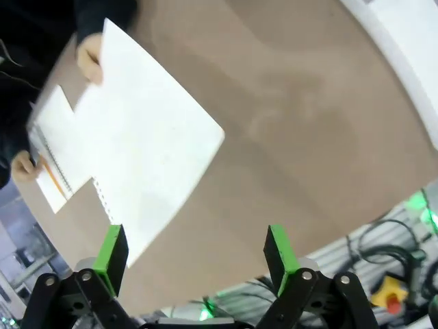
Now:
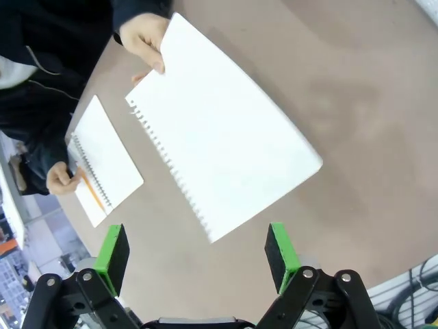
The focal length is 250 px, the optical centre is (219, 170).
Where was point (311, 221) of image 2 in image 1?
[251, 196]
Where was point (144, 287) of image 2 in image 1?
hidden
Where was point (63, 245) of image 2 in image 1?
[18, 239]
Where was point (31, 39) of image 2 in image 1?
[4, 32]
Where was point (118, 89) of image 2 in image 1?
[82, 81]
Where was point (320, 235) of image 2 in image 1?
[260, 208]
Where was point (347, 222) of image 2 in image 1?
[283, 196]
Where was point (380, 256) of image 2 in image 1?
[314, 226]
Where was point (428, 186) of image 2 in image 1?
[354, 166]
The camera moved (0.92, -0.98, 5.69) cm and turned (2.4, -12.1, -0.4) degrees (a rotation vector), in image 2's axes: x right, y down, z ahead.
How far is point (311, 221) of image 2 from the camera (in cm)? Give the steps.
In image 1: (251, 196)
Lens distortion: too large to triangulate
Depth by eye ~ 31.2 cm
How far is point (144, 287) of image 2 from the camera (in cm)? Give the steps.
In image 1: hidden, so can't triangulate
Depth by eye ~ 56.6 cm
